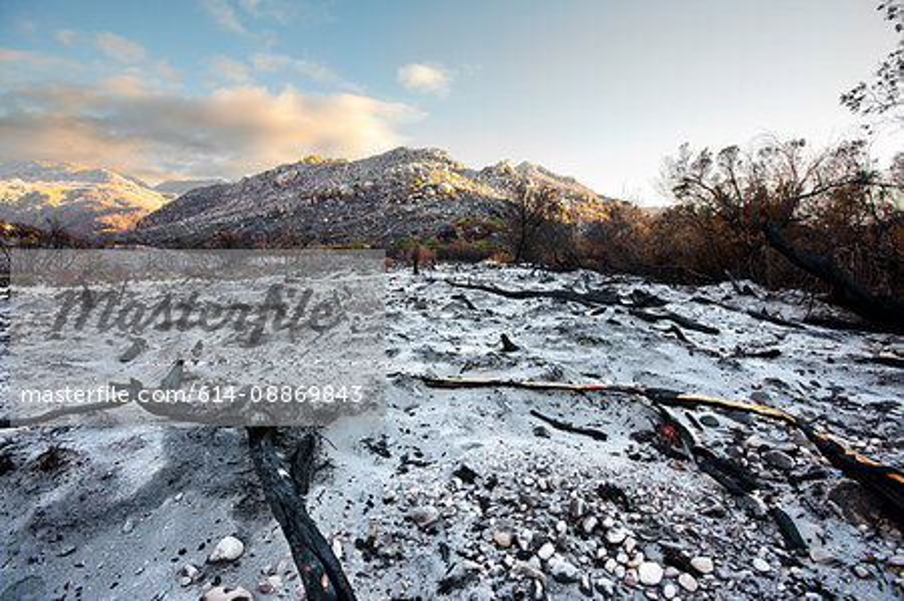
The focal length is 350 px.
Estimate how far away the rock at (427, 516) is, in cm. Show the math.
Opposite edges: (410, 515), (440, 515)
Real span ≈ 12.5 cm
Span in the image = 440 - 410 = 30 px
Distance = focal length * real span / span in the image = 350 * 12.5 / 30 = 145.8 cm
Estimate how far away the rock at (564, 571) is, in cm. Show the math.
Opposite edges: (548, 562), (579, 580)
Real span ≈ 12.5 cm
Span in the image = sqrt((579 - 548)^2 + (580 - 562)^2) = 36 px
Distance = focal length * real span / span in the image = 350 * 12.5 / 36 = 121.5 cm
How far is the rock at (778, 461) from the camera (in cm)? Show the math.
Opposite edges: (764, 453), (793, 468)
Real span ≈ 16.8 cm
Span in the image = sqrt((793 - 764)^2 + (468 - 453)^2) = 33 px
Distance = focal length * real span / span in the image = 350 * 16.8 / 33 = 178.2 cm
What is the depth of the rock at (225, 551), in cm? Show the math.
Opposite edges: (211, 551), (244, 551)
Real span ≈ 11.6 cm
Span in the image = 244 - 211 = 33 px
Distance = focal length * real span / span in the image = 350 * 11.6 / 33 = 123.0 cm
